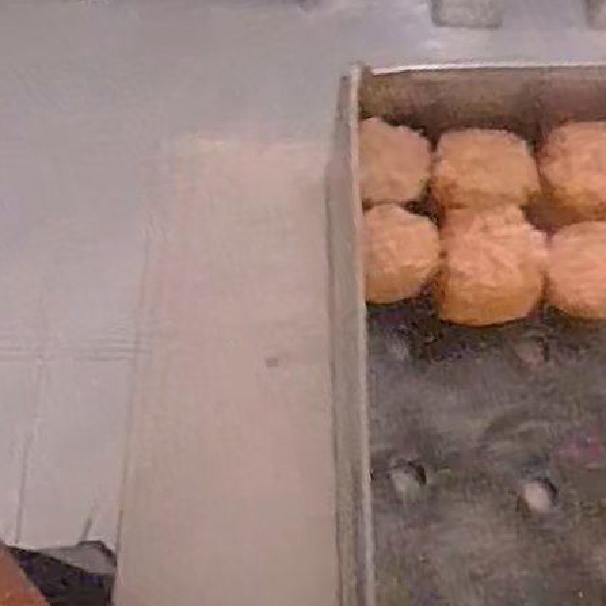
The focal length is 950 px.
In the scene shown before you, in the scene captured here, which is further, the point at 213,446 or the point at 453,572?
the point at 213,446

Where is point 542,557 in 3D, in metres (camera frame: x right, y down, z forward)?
(0.105, 0.112, 0.416)

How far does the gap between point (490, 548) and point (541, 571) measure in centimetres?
2.5

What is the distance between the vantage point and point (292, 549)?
441 millimetres

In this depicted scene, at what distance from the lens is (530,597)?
0.41 m

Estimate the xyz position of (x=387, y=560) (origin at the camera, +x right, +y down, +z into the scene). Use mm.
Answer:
(37, 112, 414)

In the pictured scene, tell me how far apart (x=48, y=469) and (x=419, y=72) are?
0.35 meters

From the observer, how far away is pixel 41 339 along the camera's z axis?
1.973ft

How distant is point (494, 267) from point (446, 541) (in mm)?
122

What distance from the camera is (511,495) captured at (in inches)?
16.72

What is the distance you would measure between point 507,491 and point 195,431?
0.16 m

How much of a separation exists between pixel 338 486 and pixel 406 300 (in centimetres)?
9.1

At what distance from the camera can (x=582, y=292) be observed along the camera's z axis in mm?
420

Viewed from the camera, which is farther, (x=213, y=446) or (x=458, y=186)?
(x=213, y=446)

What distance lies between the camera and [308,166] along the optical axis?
1.572 feet

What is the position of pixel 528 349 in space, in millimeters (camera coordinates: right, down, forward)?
(106, 22, 445)

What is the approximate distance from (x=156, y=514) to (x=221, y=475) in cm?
4.6

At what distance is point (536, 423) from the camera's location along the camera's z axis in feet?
1.43

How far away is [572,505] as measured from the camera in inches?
16.79

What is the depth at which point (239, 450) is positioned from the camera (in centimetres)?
47.5
